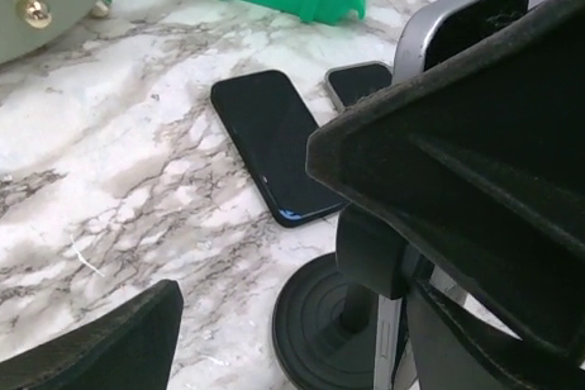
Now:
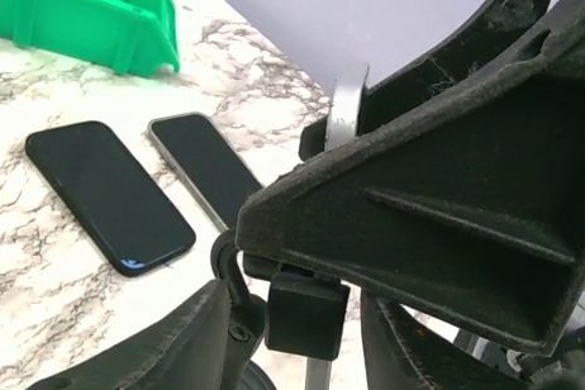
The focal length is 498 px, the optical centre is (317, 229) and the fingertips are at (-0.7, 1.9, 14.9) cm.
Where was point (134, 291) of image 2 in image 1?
[289, 242]
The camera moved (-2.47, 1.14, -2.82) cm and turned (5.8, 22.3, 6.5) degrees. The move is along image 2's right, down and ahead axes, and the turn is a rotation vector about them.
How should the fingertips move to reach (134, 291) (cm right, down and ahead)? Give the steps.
Match in image 1: (289, 242)
Lens distortion: small
Without the rotation = (289, 242) rotated by (-5.8, -22.3, -6.5) degrees = (83, 313)
Shift in x = 83 - 134 = -51 px
Pixels from centre = 83 - 317 = -234 px
Depth = (focal length * move right - pixels from centre * move ahead) / shift = (498 * (-2.47) - (-234) * (-2.82)) / (-51) = (-1230.06 - 659.88) / (-51) = -1889.94 / (-51) = 37.1 cm
Right of the camera = (x - centre x) * depth / focal length = (134 - 317) * 37.1 / 498 = -13.6 cm
Down from the camera = (y - centre y) * depth / focal length = (291 - 229) * 37.1 / 498 = 4.6 cm
From the fingertips = (right, down, depth) - fingertips = (-13.6, 4.6, 37.1) - (-0.7, 1.9, 14.9) = (-12.9, 2.7, 22.2) cm
Between the fingers? no
